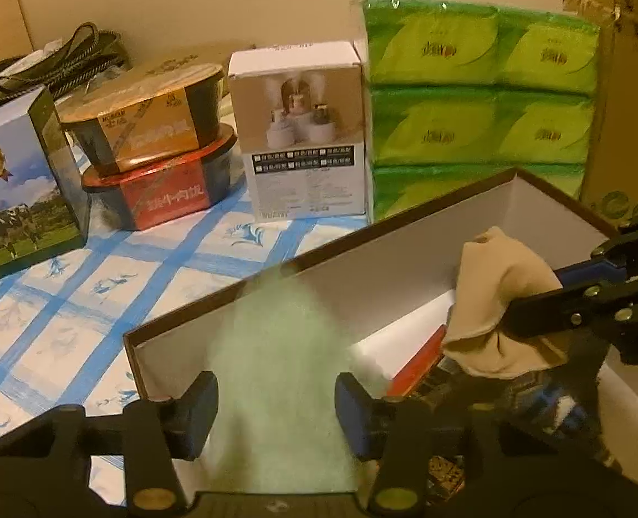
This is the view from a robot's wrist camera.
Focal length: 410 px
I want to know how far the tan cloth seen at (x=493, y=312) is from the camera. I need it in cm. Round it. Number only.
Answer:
17
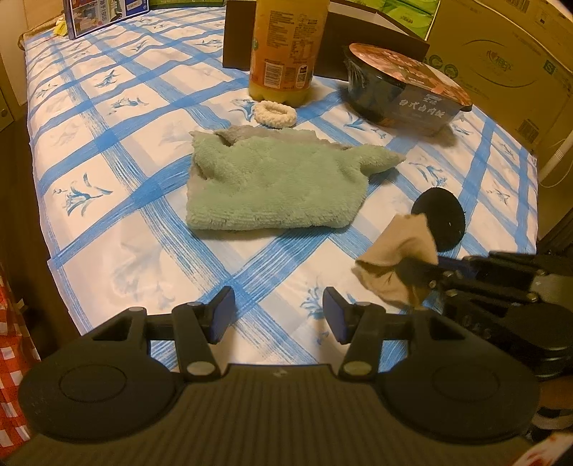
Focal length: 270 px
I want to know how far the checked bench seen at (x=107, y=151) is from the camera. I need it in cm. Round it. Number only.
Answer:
24
